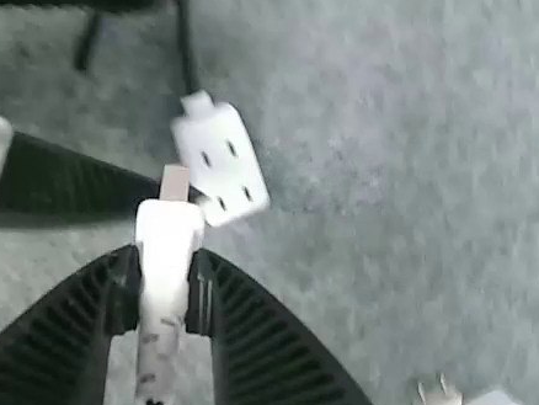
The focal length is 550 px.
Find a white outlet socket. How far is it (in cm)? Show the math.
Location: (220, 158)
Opposite edges: (192, 93), (243, 217)
Size in the image = sqrt((243 - 192)^2 + (217 - 93)^2) = 134 px
Physical size ≈ 5.8 cm
Distance from the camera = focal length * physical size / size in the image = 550 * 5.8 / 134 = 23.8 cm
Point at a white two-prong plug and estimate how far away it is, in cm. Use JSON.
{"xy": [165, 251], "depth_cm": 12.4}
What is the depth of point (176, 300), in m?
0.124
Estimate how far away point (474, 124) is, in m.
0.268
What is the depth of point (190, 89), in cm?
24.3
